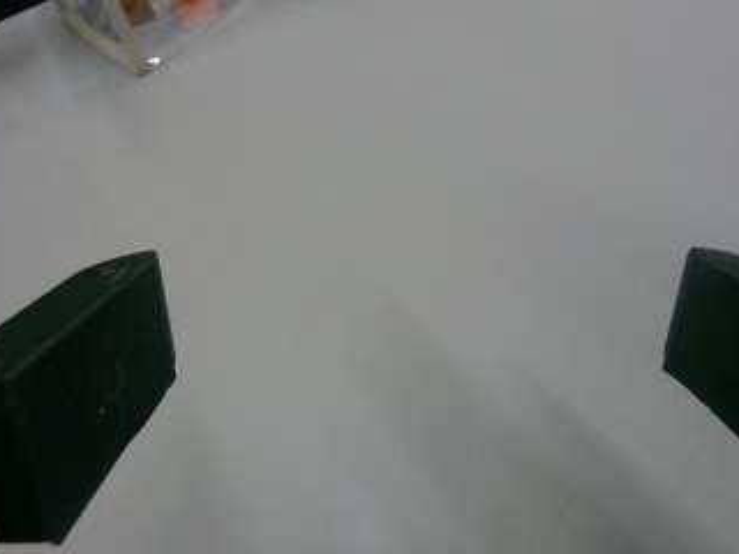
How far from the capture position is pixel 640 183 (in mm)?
176

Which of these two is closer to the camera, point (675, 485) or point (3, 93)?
point (675, 485)

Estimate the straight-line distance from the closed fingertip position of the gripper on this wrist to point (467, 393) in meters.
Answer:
0.04

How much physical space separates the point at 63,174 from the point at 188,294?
5.71 inches

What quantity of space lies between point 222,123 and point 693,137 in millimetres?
223

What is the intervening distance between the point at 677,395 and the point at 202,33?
0.38 meters

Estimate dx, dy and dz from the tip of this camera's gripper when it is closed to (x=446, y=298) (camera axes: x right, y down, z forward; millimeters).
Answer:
(14, 1, 53)

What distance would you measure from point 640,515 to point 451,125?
167 mm

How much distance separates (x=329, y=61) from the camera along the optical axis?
0.952ft

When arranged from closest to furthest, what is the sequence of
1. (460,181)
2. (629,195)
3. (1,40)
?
(629,195) → (460,181) → (1,40)

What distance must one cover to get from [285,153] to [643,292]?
16.7cm

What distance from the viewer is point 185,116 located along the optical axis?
29.0 cm

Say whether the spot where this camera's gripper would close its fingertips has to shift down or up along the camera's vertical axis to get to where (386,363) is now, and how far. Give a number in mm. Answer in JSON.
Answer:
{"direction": "down", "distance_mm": 20}

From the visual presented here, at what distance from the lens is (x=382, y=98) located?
0.25 m

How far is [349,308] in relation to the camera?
17.3cm

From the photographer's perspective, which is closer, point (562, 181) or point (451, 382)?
point (451, 382)

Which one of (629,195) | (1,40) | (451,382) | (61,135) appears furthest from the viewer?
(1,40)

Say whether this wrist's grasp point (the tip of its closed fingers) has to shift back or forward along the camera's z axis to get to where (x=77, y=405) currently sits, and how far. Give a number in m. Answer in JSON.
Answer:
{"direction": "back", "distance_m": 0.046}

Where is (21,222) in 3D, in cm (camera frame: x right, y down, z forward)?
(-17.7, -2.8, 25.9)

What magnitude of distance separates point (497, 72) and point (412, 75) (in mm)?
44

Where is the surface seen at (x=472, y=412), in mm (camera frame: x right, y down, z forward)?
(29, 38, 139)

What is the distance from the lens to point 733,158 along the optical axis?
0.17m

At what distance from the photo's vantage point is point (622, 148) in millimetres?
189

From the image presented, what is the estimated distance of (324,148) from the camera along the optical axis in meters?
0.24

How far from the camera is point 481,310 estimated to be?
0.16 metres

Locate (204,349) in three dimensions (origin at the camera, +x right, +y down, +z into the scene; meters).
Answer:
(-0.058, 0.025, 0.177)
